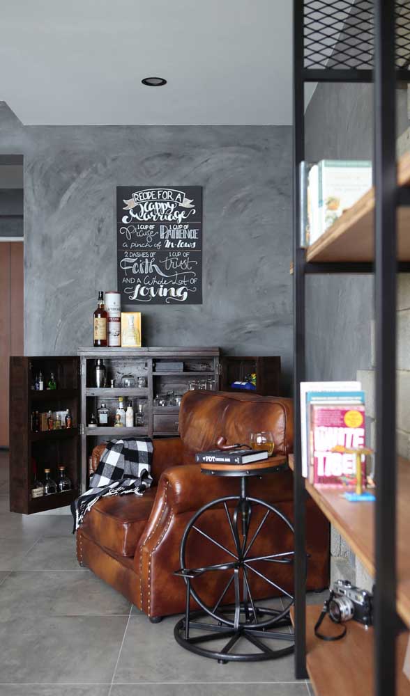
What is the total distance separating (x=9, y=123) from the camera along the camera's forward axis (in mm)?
5148

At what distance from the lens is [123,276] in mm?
5090

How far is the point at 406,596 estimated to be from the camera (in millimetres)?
924

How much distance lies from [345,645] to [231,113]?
3.97m

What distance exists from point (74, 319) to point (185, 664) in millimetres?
3132

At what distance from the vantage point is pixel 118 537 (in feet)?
10.2

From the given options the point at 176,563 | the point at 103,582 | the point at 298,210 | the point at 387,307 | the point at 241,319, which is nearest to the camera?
the point at 387,307

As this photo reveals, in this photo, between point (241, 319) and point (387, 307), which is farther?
point (241, 319)

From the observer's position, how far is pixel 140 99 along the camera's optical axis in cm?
462

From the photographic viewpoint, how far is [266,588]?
3.04 meters

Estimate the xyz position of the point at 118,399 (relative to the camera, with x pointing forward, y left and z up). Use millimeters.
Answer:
(5059, 661, -390)

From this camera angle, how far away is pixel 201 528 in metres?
2.89

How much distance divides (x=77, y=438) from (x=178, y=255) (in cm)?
157

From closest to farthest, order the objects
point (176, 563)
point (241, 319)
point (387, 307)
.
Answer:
point (387, 307), point (176, 563), point (241, 319)

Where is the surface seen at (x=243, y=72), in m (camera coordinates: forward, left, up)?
(4.13, -0.24, 1.72)

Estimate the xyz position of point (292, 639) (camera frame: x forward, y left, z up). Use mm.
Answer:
(2604, -343, -1144)

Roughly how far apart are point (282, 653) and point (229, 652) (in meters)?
0.20

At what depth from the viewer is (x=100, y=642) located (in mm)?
2662

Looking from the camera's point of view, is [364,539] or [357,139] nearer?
[364,539]

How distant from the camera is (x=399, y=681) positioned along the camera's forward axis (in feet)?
5.08

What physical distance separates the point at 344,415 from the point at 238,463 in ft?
3.32

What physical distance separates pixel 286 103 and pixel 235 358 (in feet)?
5.97

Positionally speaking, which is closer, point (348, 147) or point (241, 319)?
point (348, 147)
